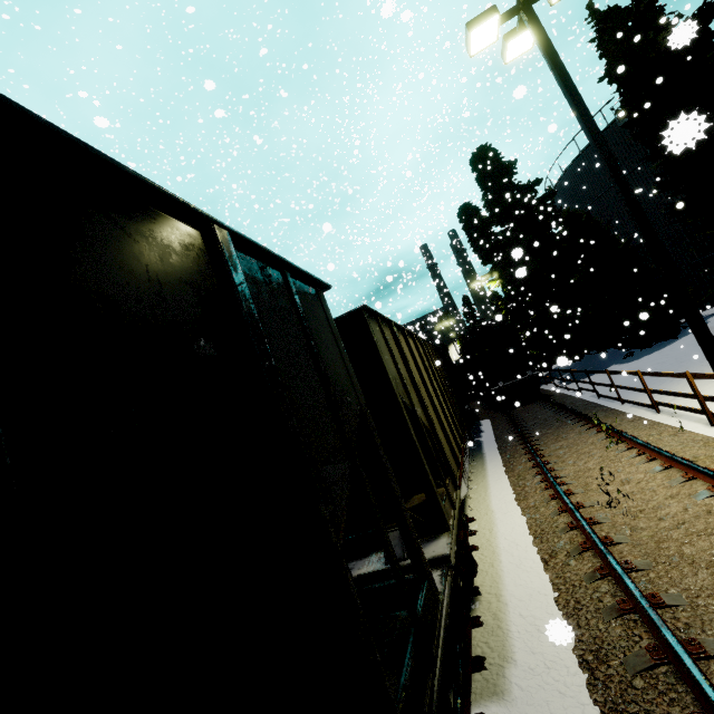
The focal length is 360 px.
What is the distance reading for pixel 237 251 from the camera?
2.13m

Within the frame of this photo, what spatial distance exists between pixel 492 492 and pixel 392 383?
6.34 metres

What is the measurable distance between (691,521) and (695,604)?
1792 millimetres

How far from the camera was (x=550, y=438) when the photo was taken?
38.6 feet

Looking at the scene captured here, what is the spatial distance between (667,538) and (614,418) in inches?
297

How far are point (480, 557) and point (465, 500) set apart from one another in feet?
9.36

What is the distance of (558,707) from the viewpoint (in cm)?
326

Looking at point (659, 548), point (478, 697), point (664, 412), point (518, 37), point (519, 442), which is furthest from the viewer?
point (519, 442)

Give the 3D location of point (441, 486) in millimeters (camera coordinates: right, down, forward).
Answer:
(1277, 1971, 5414)

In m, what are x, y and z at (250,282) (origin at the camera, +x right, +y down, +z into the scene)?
(-0.63, -0.44, 2.12)

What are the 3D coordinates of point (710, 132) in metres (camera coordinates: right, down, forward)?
(10.73, -6.83, 10.85)

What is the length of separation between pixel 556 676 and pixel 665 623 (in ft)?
4.02

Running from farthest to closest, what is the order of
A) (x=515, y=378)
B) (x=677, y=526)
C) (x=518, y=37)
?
(x=515, y=378) → (x=518, y=37) → (x=677, y=526)

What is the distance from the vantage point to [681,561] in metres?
4.38

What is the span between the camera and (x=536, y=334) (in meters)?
28.2

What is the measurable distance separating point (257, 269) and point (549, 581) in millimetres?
5769

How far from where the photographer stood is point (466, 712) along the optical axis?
3438 mm

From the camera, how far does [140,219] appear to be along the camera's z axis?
4.82ft

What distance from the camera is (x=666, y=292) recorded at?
18062mm

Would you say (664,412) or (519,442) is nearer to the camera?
(664,412)

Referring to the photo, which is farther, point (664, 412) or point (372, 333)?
point (664, 412)

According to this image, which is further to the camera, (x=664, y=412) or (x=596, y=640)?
(x=664, y=412)

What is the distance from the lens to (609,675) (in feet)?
11.2
